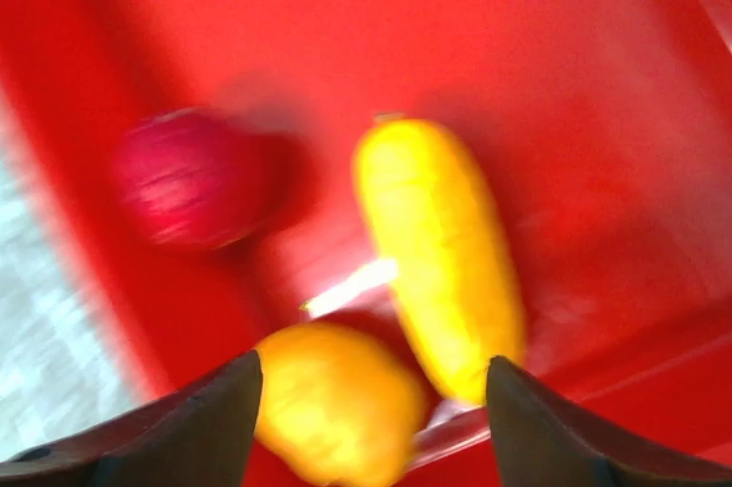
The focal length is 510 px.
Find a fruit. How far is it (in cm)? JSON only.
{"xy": [342, 409], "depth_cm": 21.4}
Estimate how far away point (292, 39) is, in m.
0.251
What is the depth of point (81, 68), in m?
0.266
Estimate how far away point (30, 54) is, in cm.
24.9
